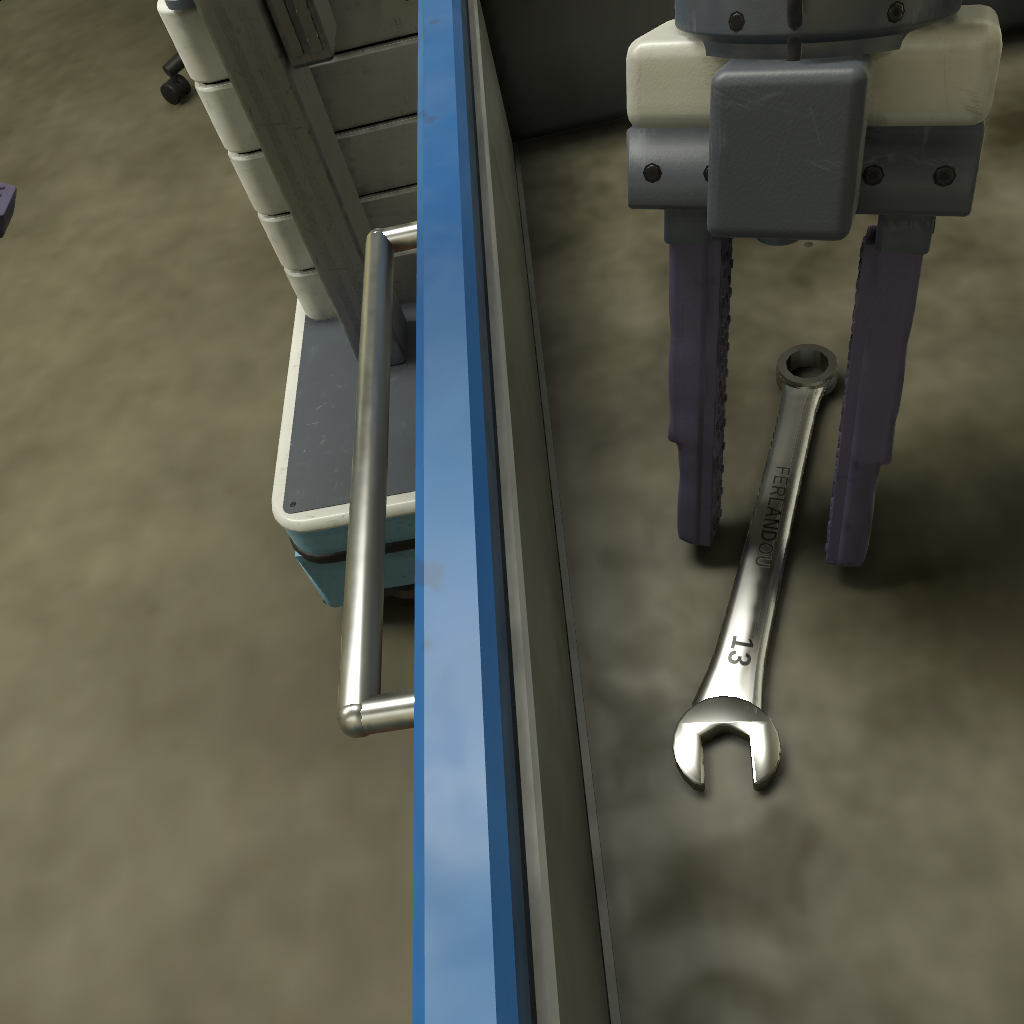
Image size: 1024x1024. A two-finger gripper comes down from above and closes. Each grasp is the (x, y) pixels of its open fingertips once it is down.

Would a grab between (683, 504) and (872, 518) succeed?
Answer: Yes

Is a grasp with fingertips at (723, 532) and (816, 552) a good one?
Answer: Yes

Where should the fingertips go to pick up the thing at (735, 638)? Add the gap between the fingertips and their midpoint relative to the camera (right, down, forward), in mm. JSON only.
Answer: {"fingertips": [[712, 534], [825, 553]], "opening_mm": 36, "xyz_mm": [83, 10, 310]}

